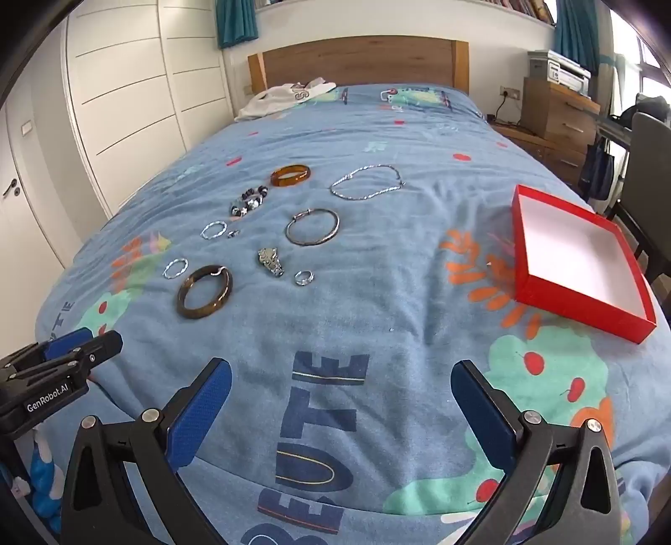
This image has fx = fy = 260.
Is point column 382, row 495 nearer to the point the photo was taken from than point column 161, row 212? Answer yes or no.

yes

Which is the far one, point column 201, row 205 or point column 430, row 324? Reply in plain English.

In terms of distance to the camera, between point column 201, row 205 and point column 430, row 324 the larger belongs to point column 201, row 205.

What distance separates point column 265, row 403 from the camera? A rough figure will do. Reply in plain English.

From where the picture was taken, point column 265, row 403 is about 18 cm away.

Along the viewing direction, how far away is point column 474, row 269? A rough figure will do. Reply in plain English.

In camera coordinates, point column 474, row 269 has a depth of 24 cm.

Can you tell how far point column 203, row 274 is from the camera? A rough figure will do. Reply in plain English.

In camera coordinates, point column 203, row 274 has a depth of 29 cm.

